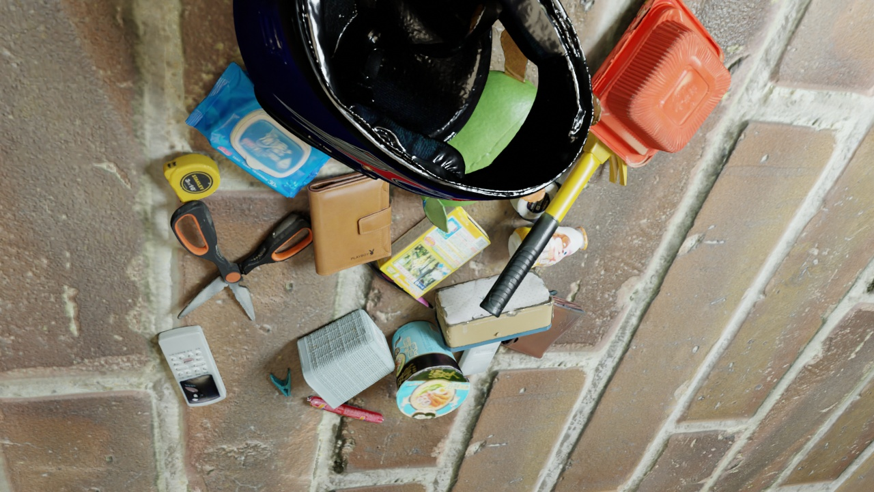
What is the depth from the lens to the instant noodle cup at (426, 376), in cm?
95.1
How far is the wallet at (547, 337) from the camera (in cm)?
103.3
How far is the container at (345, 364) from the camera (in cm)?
92.3
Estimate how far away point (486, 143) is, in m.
0.711
